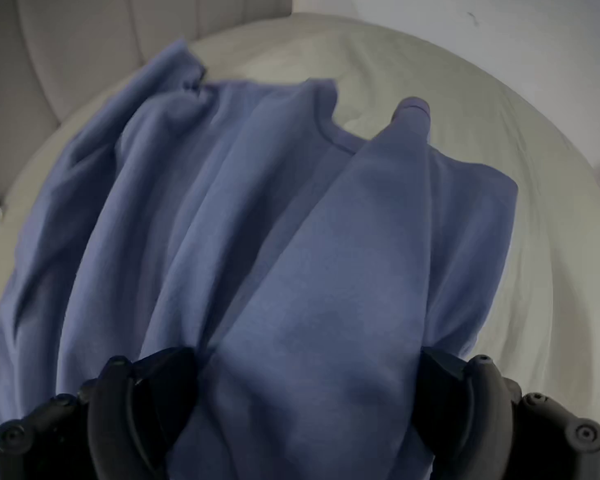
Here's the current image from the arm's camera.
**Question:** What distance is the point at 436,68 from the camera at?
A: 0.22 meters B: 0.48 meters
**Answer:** A: 0.22 meters

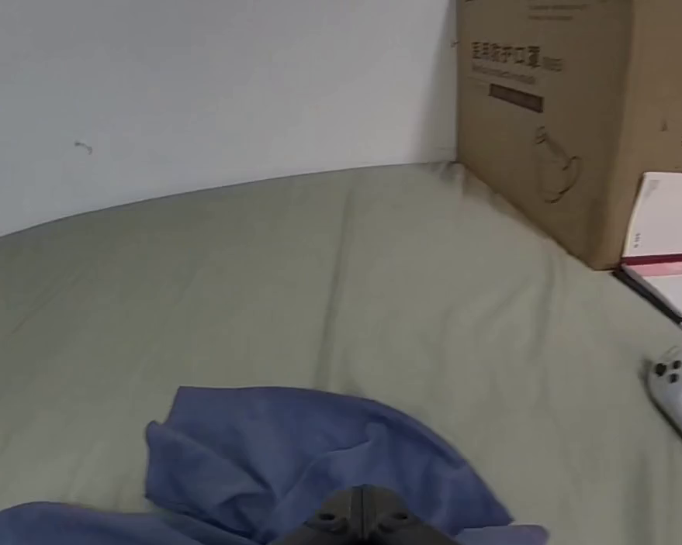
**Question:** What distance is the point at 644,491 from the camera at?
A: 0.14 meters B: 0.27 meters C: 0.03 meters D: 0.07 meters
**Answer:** B: 0.27 meters

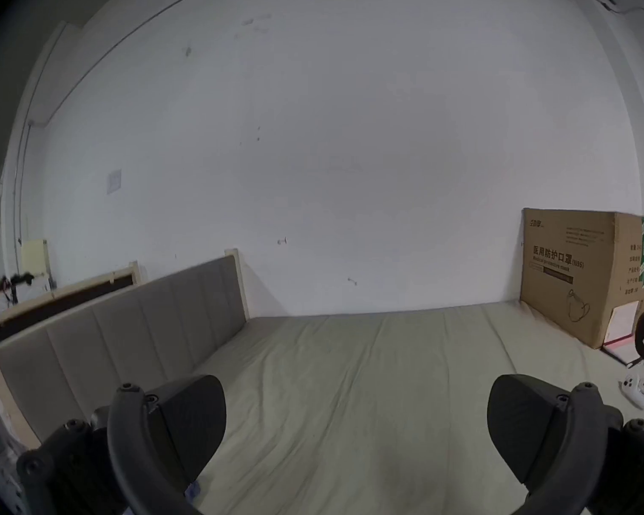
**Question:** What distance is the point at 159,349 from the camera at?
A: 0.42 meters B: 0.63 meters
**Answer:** B: 0.63 meters

